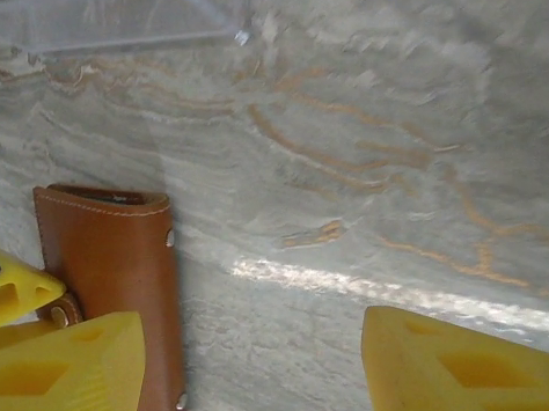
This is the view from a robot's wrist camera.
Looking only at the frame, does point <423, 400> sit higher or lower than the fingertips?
In the frame, point <423, 400> appears lower than the fingertips.
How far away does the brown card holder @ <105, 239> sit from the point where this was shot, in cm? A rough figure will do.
17 centimetres.
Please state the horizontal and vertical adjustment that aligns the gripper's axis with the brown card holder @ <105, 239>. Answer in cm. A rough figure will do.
Move 6 centimetres to the left and 3 centimetres down.
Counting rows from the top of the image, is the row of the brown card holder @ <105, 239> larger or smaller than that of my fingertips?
The row number is smaller for the brown card holder @ <105, 239>.
